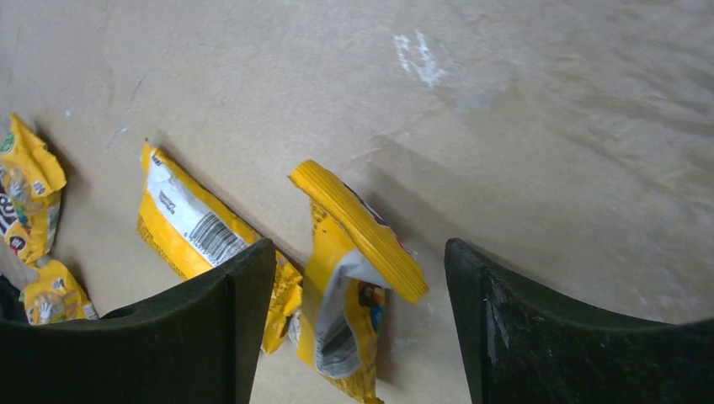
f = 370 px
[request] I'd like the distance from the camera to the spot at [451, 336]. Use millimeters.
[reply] 170 mm
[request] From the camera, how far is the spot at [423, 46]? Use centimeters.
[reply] 14 cm
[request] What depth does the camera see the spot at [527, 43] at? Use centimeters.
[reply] 12 cm
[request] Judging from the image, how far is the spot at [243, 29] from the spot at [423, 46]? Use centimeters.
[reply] 9 cm
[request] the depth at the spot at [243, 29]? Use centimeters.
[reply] 17 cm
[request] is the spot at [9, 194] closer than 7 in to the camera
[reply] no
